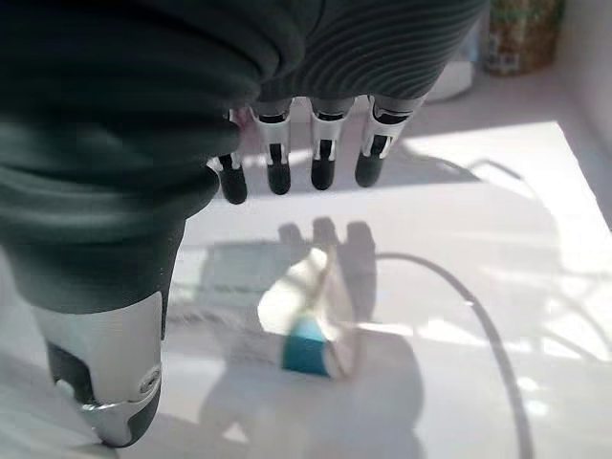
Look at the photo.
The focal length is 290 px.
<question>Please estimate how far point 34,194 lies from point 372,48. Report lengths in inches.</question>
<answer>The distance from point 34,194 to point 372,48 is 2.9in.</answer>
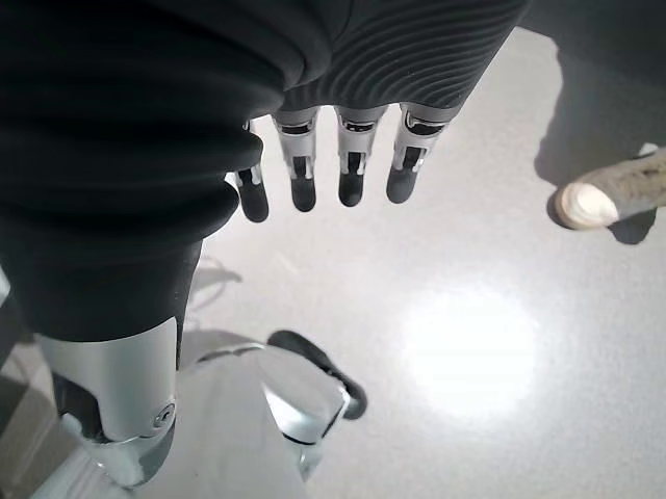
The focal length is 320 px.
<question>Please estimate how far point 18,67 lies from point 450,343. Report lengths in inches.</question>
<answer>The distance from point 18,67 to point 450,343 is 24.8in.</answer>
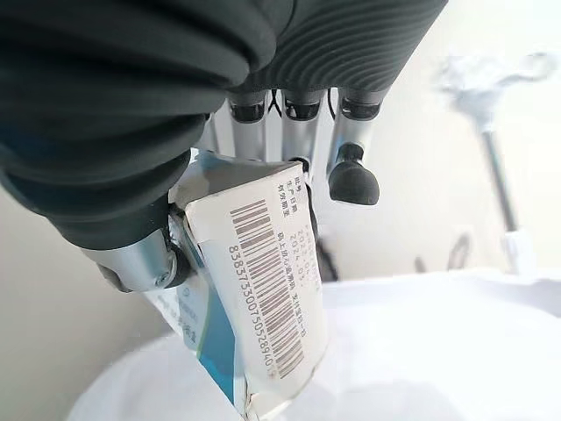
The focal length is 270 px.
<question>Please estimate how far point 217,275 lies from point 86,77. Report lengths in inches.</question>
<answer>The distance from point 217,275 to point 86,77 is 2.3in.</answer>
